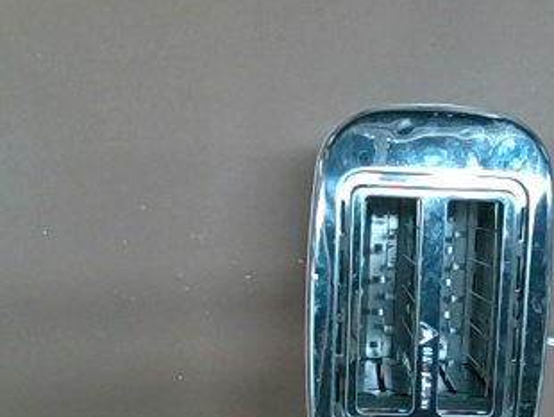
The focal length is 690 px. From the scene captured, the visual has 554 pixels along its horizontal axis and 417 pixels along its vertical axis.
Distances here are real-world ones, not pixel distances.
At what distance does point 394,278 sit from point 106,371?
28.6cm

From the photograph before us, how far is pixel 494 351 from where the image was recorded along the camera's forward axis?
443mm

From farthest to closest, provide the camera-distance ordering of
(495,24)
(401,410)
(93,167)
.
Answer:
(93,167)
(495,24)
(401,410)

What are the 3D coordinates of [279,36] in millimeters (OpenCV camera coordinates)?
(4, -146, 620)

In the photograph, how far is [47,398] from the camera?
2.105ft

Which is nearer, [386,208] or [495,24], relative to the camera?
[386,208]

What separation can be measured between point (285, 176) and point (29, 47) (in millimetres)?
244

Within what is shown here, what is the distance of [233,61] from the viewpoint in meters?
0.625

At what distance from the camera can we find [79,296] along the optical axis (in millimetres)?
639

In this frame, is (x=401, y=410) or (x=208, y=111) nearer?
(x=401, y=410)

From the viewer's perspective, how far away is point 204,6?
62.8 centimetres

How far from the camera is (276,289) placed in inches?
24.40

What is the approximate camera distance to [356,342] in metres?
0.437

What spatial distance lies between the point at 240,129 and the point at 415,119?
224 millimetres

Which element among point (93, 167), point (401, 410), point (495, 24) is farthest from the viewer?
point (93, 167)

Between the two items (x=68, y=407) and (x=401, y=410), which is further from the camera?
(x=68, y=407)

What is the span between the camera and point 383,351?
1.693 feet

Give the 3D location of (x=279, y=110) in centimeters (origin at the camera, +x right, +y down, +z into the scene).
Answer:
(0.4, -8.4, 62.0)

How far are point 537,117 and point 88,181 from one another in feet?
1.303

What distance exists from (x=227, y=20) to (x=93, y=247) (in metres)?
0.230

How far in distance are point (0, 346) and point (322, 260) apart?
0.357 m

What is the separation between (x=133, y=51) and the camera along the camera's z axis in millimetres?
634

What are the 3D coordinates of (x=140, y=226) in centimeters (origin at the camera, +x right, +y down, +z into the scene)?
(-11.8, 1.7, 63.3)
